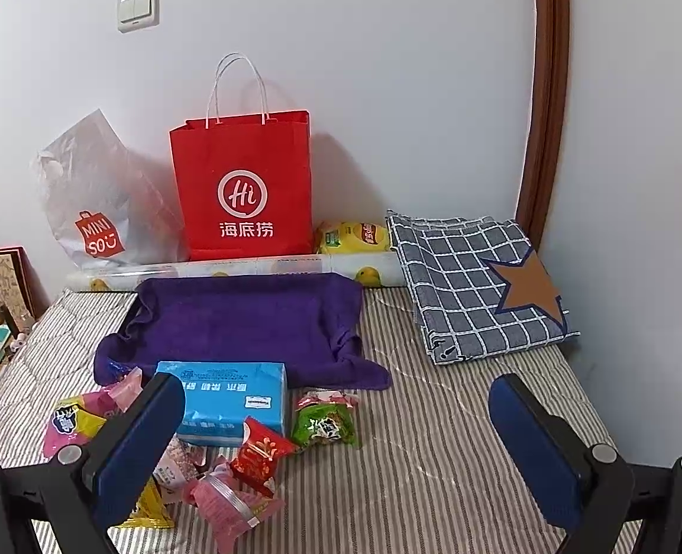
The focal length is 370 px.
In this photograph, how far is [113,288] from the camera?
1.900 ft

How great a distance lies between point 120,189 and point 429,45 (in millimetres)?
606

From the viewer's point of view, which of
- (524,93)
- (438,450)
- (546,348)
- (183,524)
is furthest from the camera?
(524,93)

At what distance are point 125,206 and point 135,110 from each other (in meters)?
0.219

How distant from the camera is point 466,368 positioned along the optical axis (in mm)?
470

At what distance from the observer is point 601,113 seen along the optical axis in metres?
0.462

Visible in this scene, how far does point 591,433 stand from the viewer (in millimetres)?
358

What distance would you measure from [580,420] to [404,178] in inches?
21.28

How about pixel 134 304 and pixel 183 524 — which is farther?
pixel 134 304

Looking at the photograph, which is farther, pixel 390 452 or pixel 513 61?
pixel 513 61

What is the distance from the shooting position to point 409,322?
0.555 m

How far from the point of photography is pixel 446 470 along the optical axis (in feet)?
1.113

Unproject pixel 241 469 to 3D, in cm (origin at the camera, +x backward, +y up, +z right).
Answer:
(-31.8, -19.3, -9.9)

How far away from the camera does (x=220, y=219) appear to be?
59.8 cm

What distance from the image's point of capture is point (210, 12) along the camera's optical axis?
502mm

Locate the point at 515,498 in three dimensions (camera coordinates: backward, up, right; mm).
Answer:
(-301, -234, 185)

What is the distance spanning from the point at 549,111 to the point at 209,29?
67.7 cm

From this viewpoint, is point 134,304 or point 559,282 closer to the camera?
point 134,304

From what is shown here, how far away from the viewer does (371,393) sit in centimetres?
43.7

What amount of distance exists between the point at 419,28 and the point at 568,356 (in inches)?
27.21

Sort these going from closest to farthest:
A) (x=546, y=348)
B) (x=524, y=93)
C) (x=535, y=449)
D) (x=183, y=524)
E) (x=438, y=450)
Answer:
(x=535, y=449), (x=183, y=524), (x=438, y=450), (x=546, y=348), (x=524, y=93)

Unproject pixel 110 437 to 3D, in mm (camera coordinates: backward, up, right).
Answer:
(-69, -39, -56)

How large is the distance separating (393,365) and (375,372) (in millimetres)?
45
